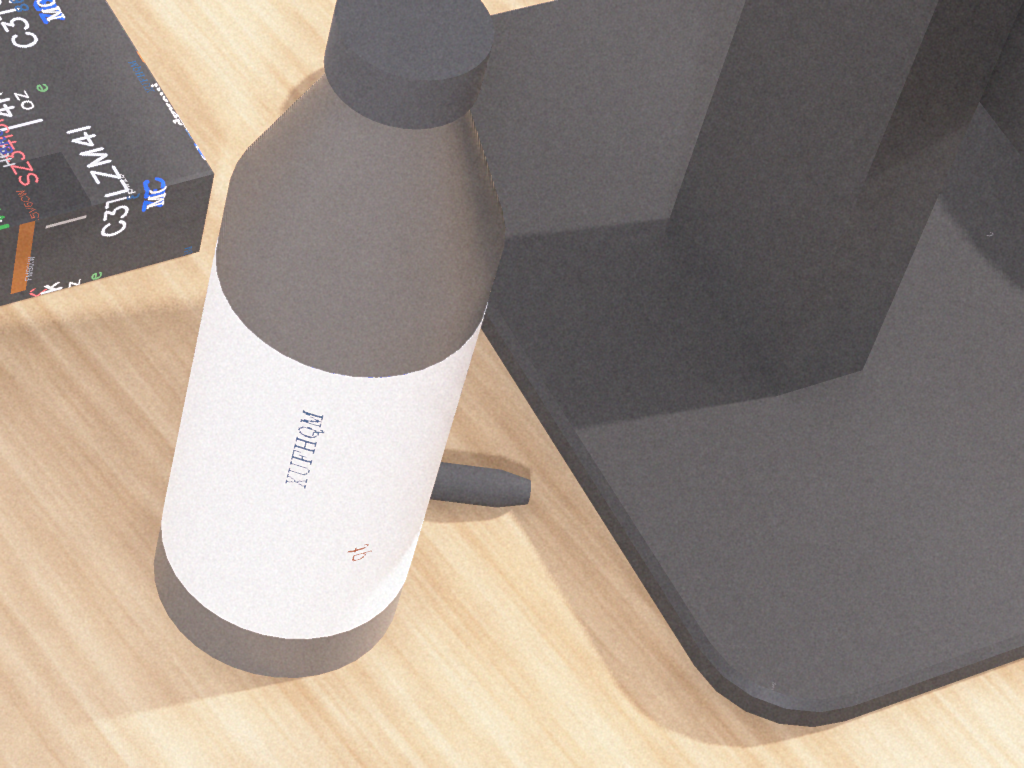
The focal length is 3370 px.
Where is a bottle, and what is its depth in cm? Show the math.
Pixel: (334, 346)
Opposite edges: (204, 303), (470, 358)
Span in the image = √((470 - 204)² + (358 - 303)²) = 272 px
True span ≈ 5.4 cm
Distance from the camera = focal length × true span / span in the image = 3370 × 5.4 / 272 = 66.9 cm
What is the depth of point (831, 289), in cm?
77.7
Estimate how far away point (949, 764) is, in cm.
75.6
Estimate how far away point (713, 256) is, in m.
0.813
